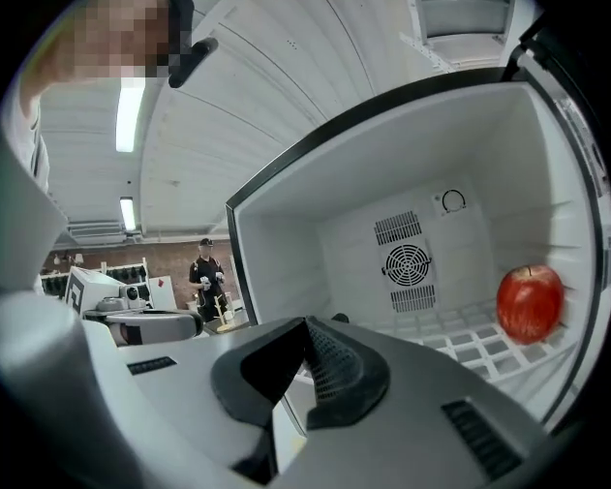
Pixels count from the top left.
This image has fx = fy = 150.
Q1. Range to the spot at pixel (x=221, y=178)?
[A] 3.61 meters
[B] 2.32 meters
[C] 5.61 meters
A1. [B] 2.32 meters

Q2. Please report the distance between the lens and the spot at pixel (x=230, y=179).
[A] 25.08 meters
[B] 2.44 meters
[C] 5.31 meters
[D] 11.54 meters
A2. [B] 2.44 meters

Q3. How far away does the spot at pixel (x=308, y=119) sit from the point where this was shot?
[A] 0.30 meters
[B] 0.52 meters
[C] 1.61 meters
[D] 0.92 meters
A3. [C] 1.61 meters

